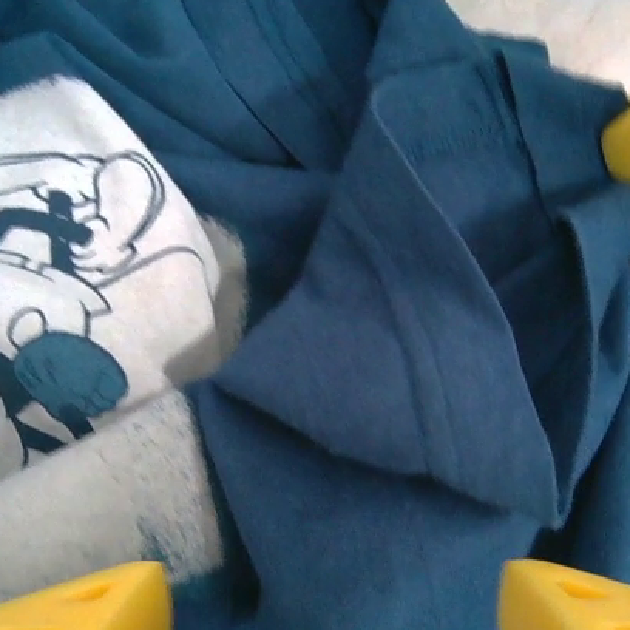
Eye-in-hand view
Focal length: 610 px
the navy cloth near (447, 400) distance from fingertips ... 2 inches
